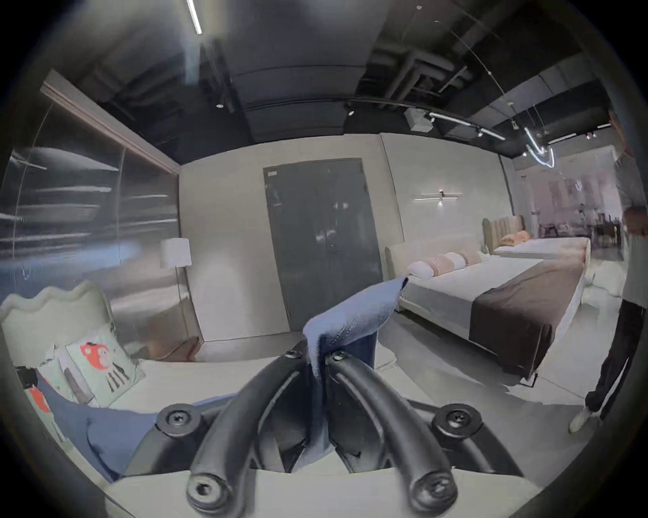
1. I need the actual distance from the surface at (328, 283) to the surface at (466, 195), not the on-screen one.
3.07 meters
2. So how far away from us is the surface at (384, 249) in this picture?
2.69 meters
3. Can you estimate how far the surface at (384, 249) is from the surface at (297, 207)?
1.36 meters
